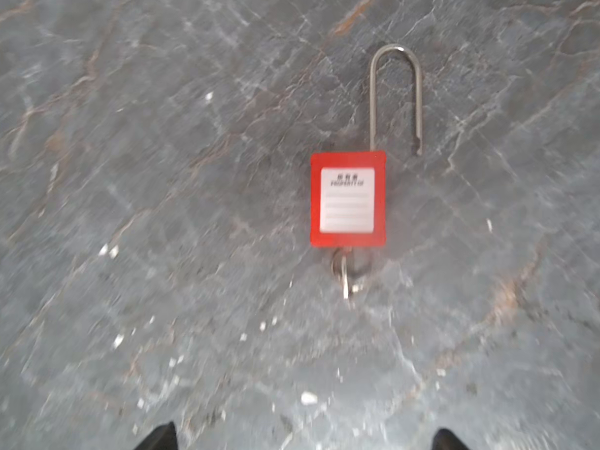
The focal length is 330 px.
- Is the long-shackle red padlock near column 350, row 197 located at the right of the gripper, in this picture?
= Yes
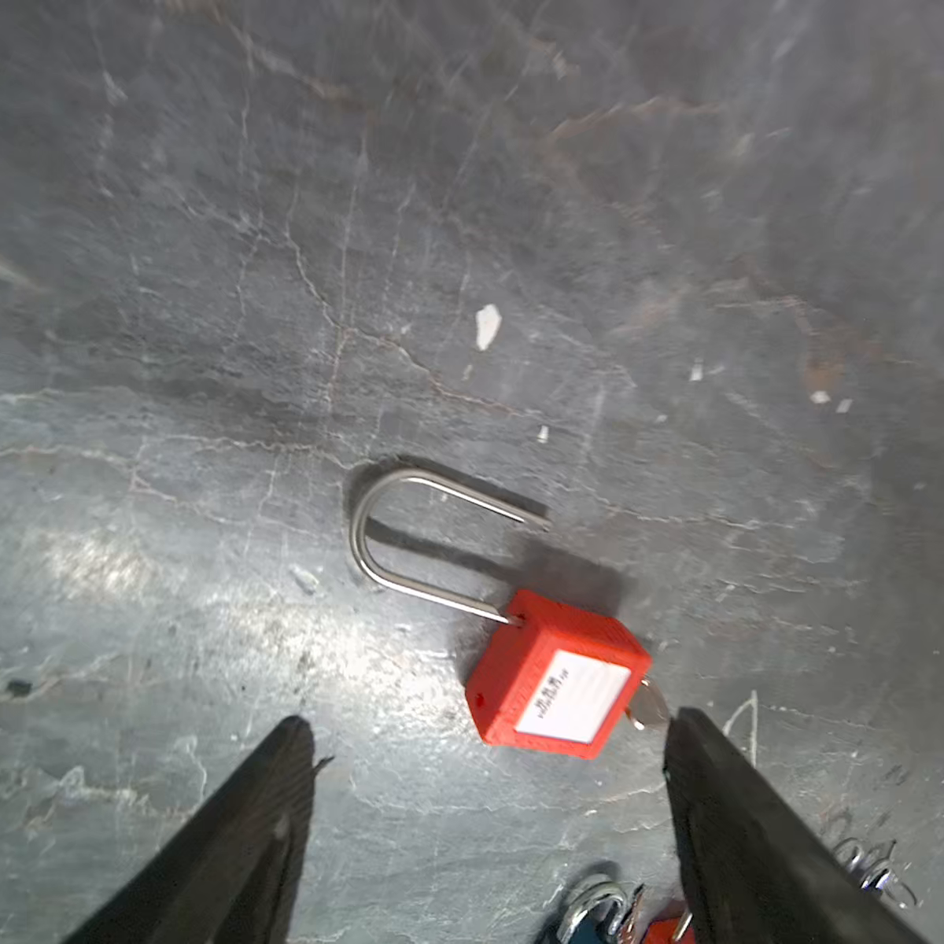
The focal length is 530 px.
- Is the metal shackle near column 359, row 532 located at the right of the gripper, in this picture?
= No
